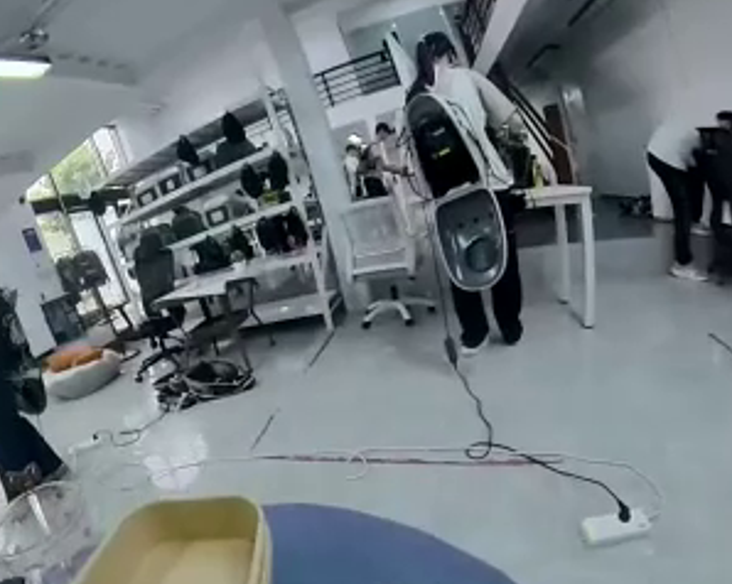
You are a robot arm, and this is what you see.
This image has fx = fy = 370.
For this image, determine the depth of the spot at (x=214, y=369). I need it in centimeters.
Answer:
231.5
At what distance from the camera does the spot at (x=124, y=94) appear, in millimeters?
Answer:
3289
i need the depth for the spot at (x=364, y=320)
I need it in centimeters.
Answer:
282.4
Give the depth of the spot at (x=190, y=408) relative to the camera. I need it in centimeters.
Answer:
197.2
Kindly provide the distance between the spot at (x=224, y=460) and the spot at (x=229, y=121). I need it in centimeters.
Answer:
240.4
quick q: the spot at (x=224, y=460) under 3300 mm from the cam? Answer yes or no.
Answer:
Yes.
